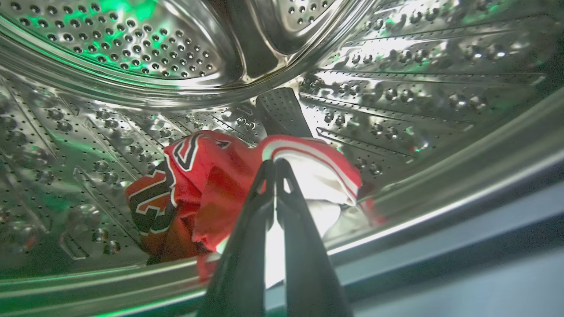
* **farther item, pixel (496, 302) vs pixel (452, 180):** pixel (452, 180)
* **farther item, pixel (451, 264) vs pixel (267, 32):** pixel (267, 32)
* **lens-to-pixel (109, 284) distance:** 116mm
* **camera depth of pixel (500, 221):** 108mm
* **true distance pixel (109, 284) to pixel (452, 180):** 214mm
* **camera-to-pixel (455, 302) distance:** 106mm
